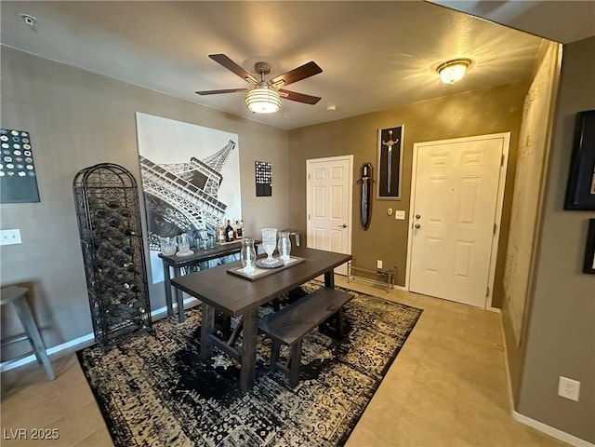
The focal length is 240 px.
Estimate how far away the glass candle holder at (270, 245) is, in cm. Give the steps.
Edge pixels: (269, 227), (269, 263)
Physical span ≈ 31.8 cm
Span in pixels = 263 - 227 = 36 px
Depth = focal length · physical span / span in pixels = 240 · 31.8 / 36 = 212.0 cm
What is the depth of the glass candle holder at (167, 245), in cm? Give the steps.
Edge pixels: (168, 236), (167, 255)
Physical span ≈ 22.3 cm
Span in pixels = √((168 - 167)² + (255 - 236)²) = 19 px
Depth = focal length · physical span / span in pixels = 240 · 22.3 / 19 = 281.7 cm
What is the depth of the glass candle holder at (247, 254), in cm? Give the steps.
Edge pixels: (248, 238), (248, 274)
Physical span ≈ 30.1 cm
Span in pixels = 274 - 238 = 36 px
Depth = focal length · physical span / span in pixels = 240 · 30.1 / 36 = 200.7 cm
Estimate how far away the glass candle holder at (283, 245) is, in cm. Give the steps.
Edge pixels: (284, 231), (284, 262)
Physical span ≈ 29.1 cm
Span in pixels = 262 - 231 = 31 px
Depth = focal length · physical span / span in pixels = 240 · 29.1 / 31 = 225.3 cm
